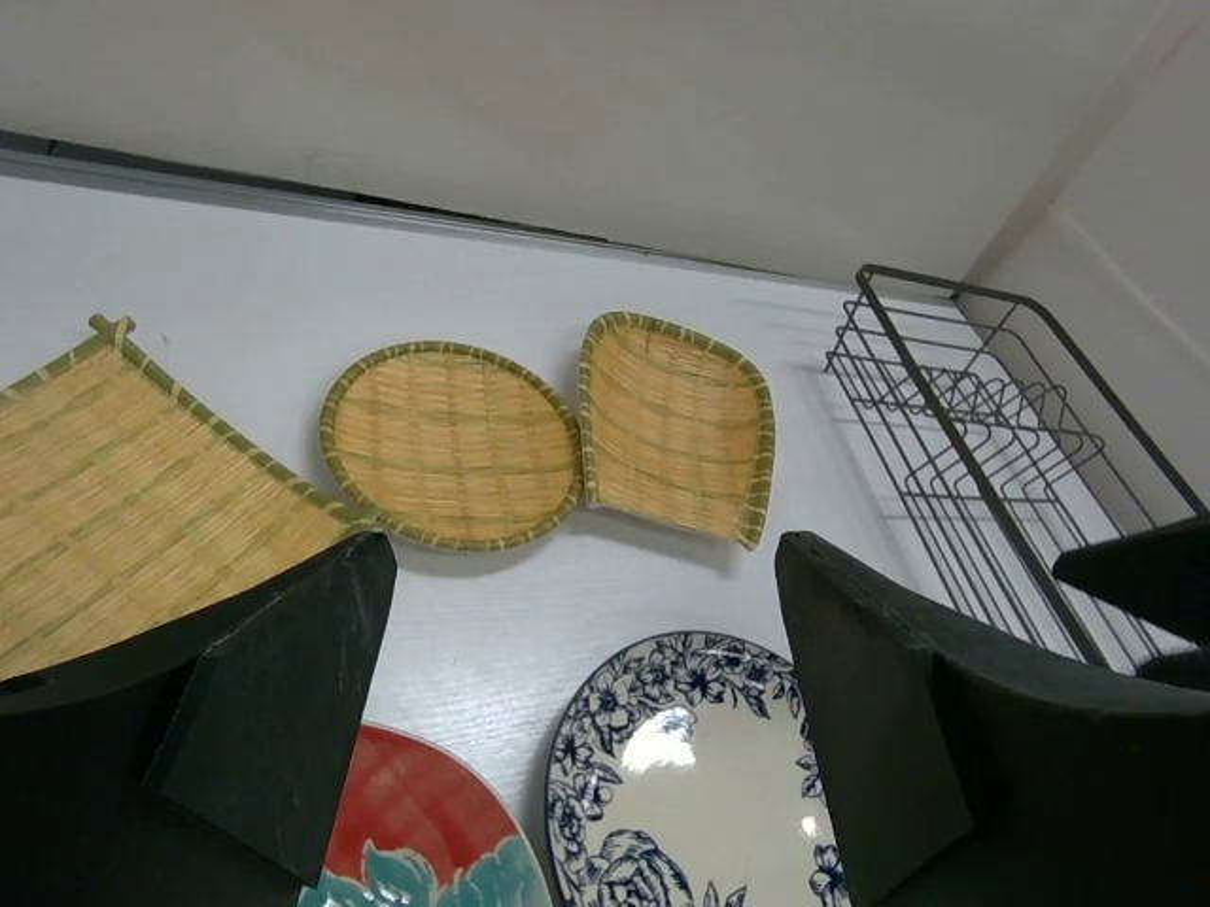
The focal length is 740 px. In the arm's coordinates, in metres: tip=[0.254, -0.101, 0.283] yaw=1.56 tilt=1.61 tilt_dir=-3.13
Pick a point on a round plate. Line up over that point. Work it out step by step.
Round plate: pixel (683, 773)
Going straight down, the gripper lands at: (400, 862)
Error right in the image ≈ 0.148 m
Error up in the image ≈ 0.061 m
Image right, in the arm's axes = (cos(yaw), sin(yaw)) = (cos(1.56), sin(1.56)) = (0.011, 1.000)
Image up, in the arm's axes = (-sin(yaw), cos(yaw)) = (-1.000, 0.011)
Move = error right × image right + error up × image up = 0.148 × (0.011, 1.000) + 0.061 × (-1.000, 0.011) = (-0.059, 0.149) m
Goal = tip + move = (0.254, -0.101) + (-0.059, 0.149) = (0.195, 0.048) m
Distance to move = √((-0.059)² + 0.149²) = 0.160 m
Lined up to begin with (within 0.02 m)? 0.160 ≥ 0.02, so no
